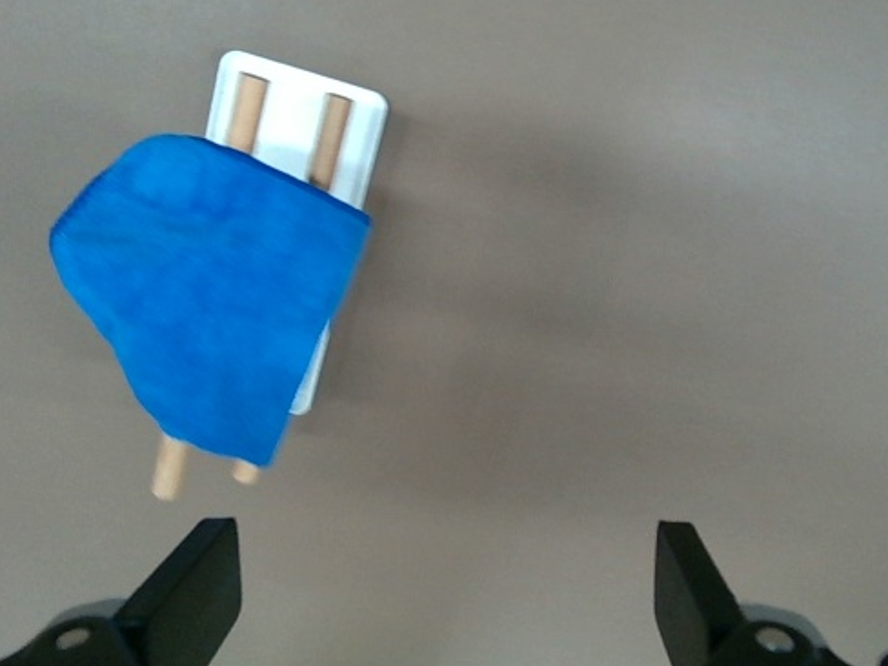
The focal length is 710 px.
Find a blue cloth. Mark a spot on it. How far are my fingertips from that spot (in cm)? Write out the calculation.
Where the fingertips would meet: pixel (447, 563), depth ≈ 16.4 cm
Blue cloth: pixel (208, 262), depth ≈ 34.1 cm
Ahead = object depth - fingertip depth = 34.1 - 16.4 = 17.7 cm
Right of the fingertips ≈ -12.7 cm
Down from the fingertips ≈ -7.9 cm
Total distance = sqrt(ahead^2 + right^2 + down^2) = sqrt(17.7^2 + (-12.7)^2 + (-7.9)^2) = 23.2 cm
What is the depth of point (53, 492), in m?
0.52
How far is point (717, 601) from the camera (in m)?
0.12
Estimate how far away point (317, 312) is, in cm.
37.3
